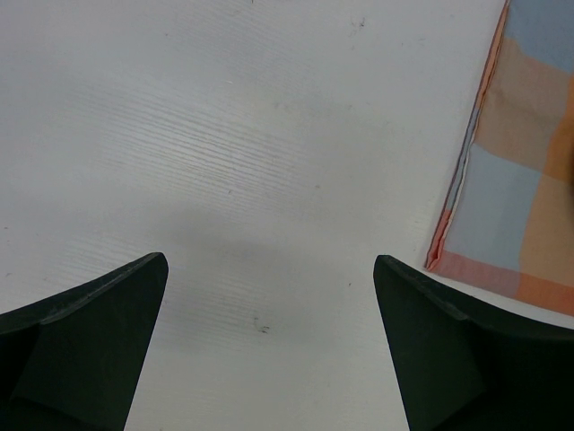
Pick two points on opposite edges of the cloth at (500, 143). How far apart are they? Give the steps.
Real span ≈ 26.5 cm
Edge pixels: (500, 20), (500, 293)
Span in the image = 293 - 20 = 273 px
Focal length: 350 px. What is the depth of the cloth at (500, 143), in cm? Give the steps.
Depth = focal length * real span / span in the image = 350 * 26.5 / 273 = 34.0 cm
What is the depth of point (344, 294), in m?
0.32
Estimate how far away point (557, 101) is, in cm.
35.0
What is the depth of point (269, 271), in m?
0.30
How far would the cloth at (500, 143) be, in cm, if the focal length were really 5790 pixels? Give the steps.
Depth = focal length * real span / span in the image = 5790 * 26.5 / 273 = 562.0 cm
